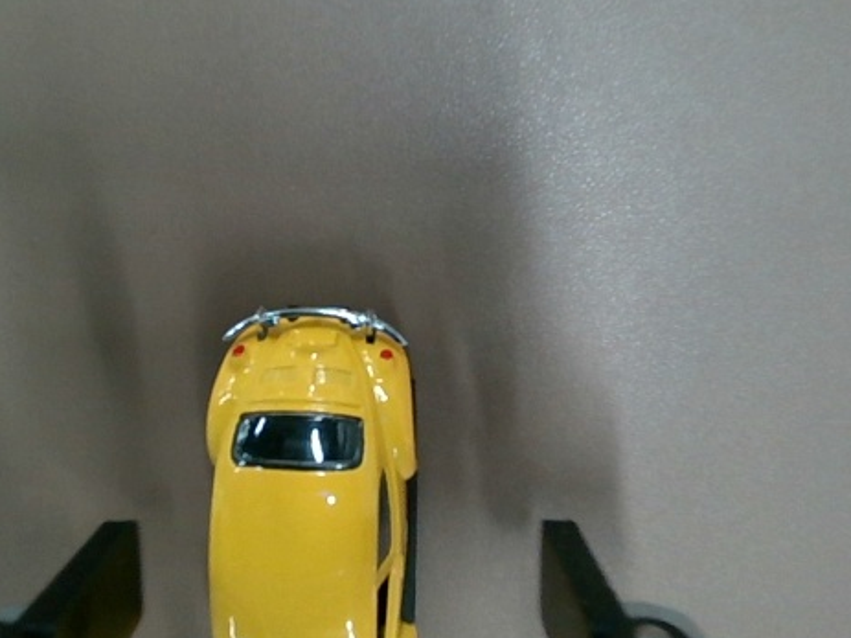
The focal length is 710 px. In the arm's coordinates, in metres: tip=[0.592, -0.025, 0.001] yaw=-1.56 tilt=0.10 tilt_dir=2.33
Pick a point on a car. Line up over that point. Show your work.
Car: pixel (313, 526)
Spot straight below the gripper: (341, 538)
Gap right in the picture ~ -0.001 m
Gap up in the picture ~ 0.018 m
Picture right, in the arm's axes = (cos(yaw), sin(yaw)) = (cos(-1.56), sin(-1.56)) = (0.011, -1.000)
Picture up, in the arm's axes = (-sin(yaw), cos(yaw)) = (1.000, 0.011)
Move = gap right * picture right + gap up * picture up = -0.001 * (0.011, -1.000) + 0.018 * (1.000, 0.011) = (0.018, 0.001) m
Target = tip + move = (0.592, -0.025) + (0.018, 0.001) = (0.610, -0.024) m
Length of the move = sqrt(0.018**2 + 0.001**2) = 0.018 m
Lined up already (within 0.02 m)? 0.018 < 0.02, so yes
